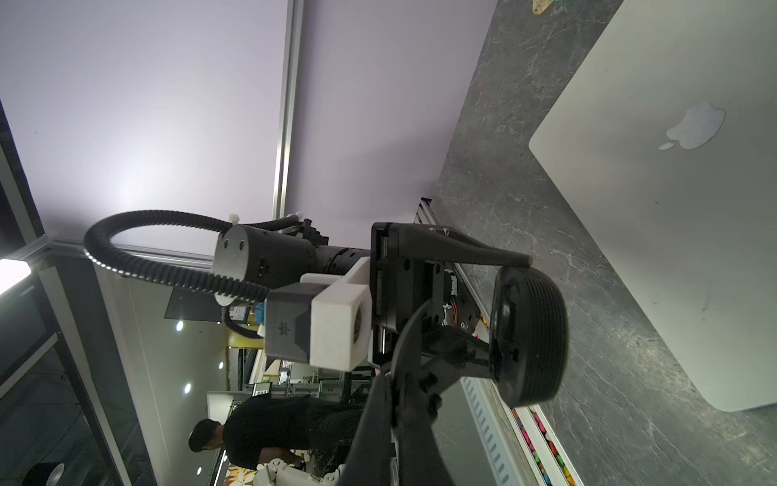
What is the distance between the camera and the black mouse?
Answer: 12.3cm
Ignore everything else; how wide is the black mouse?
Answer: 3.7cm
